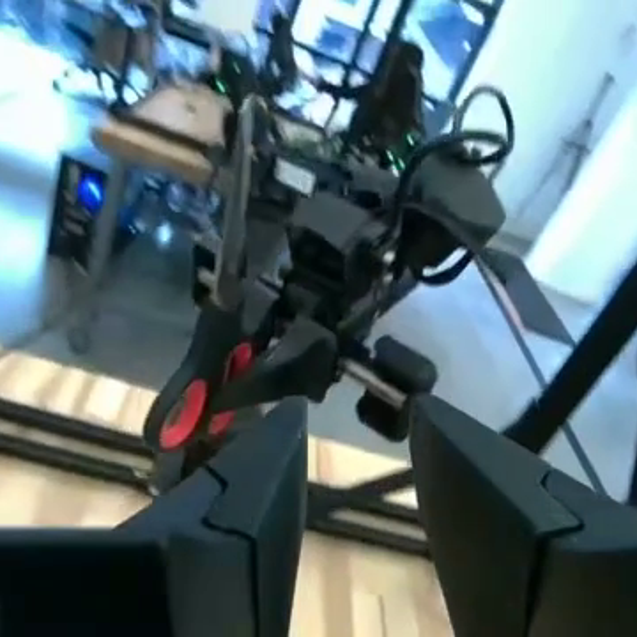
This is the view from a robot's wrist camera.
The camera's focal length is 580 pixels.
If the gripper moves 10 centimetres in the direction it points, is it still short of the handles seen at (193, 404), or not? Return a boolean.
true

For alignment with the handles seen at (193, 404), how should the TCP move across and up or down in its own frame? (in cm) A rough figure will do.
left: 8 centimetres / down: 10 centimetres

